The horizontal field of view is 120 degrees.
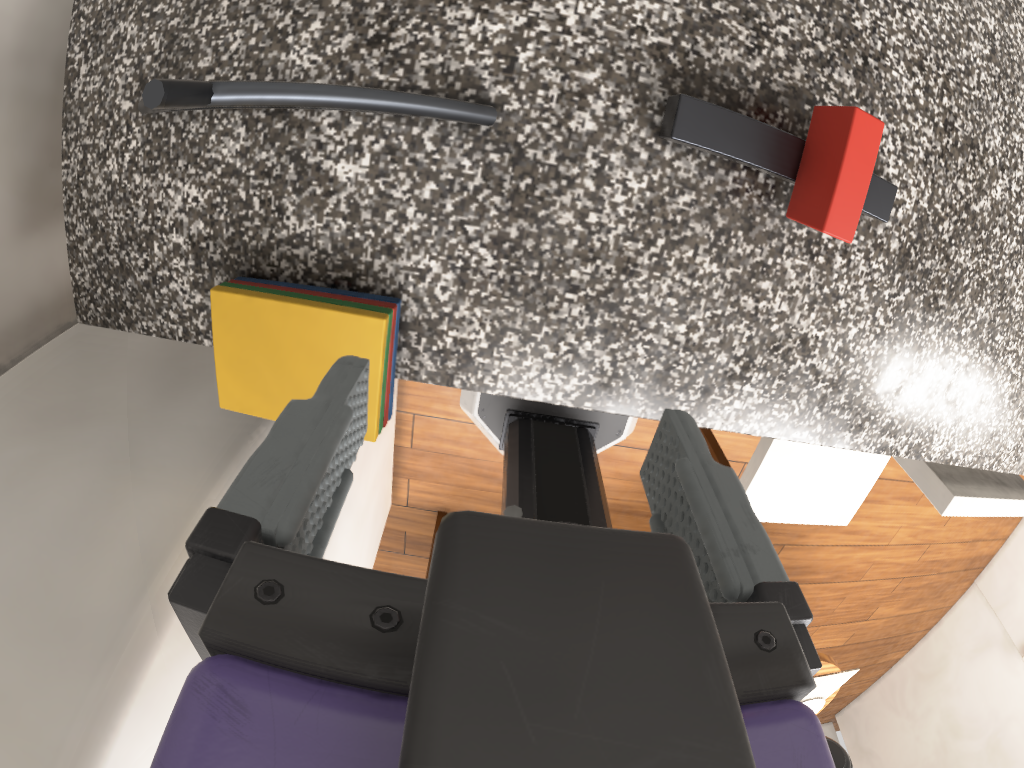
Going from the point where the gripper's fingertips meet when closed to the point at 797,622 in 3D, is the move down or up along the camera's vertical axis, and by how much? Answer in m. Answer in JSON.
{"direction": "down", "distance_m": 0.038}

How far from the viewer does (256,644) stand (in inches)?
2.08

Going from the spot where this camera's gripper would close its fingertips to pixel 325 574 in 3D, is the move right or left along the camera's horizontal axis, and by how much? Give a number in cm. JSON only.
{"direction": "left", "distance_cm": 2.8}

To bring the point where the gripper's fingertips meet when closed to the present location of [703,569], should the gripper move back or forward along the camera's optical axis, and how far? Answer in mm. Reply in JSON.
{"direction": "back", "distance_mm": 51}

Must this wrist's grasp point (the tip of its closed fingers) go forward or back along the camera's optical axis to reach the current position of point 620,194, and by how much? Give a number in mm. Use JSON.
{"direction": "forward", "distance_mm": 204}

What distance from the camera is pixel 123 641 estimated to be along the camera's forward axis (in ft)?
0.875

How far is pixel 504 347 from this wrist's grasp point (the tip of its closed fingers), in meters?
0.274

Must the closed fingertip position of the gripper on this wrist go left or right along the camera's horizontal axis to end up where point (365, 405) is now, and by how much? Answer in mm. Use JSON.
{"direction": "left", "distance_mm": 47}

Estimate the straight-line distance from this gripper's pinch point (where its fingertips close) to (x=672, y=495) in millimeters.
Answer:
56

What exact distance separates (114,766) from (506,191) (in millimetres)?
554

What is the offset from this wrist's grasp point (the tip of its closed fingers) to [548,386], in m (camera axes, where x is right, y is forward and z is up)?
(0.033, 0.289, 0.009)

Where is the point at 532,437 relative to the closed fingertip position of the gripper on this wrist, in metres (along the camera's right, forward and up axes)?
(0.049, 1.023, -0.118)

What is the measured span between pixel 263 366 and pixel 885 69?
62.1cm

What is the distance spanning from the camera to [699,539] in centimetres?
11.4

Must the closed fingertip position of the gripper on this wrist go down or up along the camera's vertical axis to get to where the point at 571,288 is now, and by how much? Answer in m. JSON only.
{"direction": "up", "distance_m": 0.091}

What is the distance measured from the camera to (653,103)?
32.5 centimetres

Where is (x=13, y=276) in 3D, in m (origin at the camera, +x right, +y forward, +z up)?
(-0.877, 0.526, 0.189)

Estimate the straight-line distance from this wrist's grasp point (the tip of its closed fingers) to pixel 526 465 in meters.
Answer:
0.941

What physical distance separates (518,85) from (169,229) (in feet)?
1.122

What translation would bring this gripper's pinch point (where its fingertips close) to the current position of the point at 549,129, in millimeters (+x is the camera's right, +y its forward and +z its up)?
(28, 181, 206)
